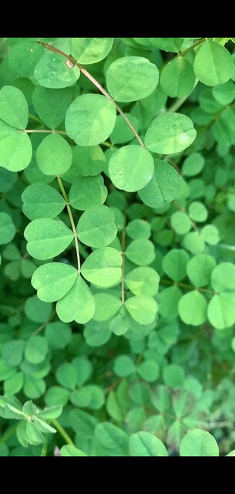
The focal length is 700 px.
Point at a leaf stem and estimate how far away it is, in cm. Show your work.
Position in the image: (95, 83)
Opposite edges: (40, 41), (145, 147)
Apparent span = sqrt((145 - 40)^2 + (147 - 41)^2) = 149 px
Physical span: about 4.4 cm
Depth = focal length * physical span / apparent span = 700 * 4.4 / 149 = 20.7 cm
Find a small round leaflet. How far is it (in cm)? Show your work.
Position in the image: (90, 120)
Opposite edges: (75, 141), (105, 98)
Apparent span = sqrt((105 - 75)^2 + (141 - 98)^2) = 52 px
Physical span: about 1.5 cm
Depth = focal length * physical span / apparent span = 700 * 1.5 / 52 = 20.2 cm
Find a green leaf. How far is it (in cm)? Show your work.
Position in the image: (132, 78)
Opposite edges: (106, 83), (158, 72)
Apparent span = sqrt((158 - 106)^2 + (83 - 72)^2) = 53 px
Physical span: about 1.5 cm
Depth = focal length * physical span / apparent span = 700 * 1.5 / 53 = 19.8 cm
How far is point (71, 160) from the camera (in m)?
0.215
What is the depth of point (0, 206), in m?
0.261
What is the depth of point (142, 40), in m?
0.233
